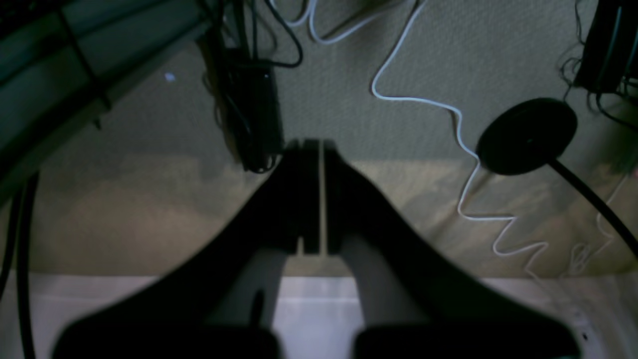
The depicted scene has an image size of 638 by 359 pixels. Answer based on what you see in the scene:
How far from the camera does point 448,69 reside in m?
0.302

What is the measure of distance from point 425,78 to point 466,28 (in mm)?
59

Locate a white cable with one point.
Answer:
(423, 101)

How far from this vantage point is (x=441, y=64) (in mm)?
298

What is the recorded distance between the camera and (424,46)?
0.934ft

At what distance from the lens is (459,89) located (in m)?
0.318

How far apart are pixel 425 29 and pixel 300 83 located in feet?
0.455

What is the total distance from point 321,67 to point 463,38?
15.0 centimetres

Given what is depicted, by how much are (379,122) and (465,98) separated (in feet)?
0.342

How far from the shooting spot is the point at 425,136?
35.3 cm

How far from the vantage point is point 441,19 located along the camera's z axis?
0.884 ft

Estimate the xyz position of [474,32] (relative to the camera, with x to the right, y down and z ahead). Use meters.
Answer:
(0.159, -0.152, 0.279)

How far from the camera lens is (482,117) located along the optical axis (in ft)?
1.120

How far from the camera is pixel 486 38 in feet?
0.930

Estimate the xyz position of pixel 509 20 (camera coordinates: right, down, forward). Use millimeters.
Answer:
(192, -161, 274)
